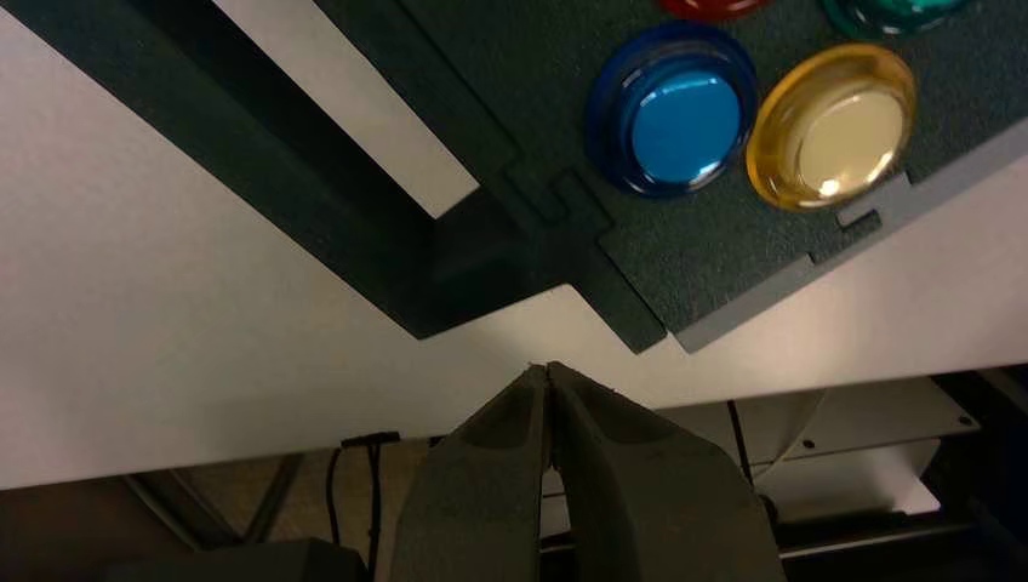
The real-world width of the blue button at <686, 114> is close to 2 cm.
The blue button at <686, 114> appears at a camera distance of 10 cm.
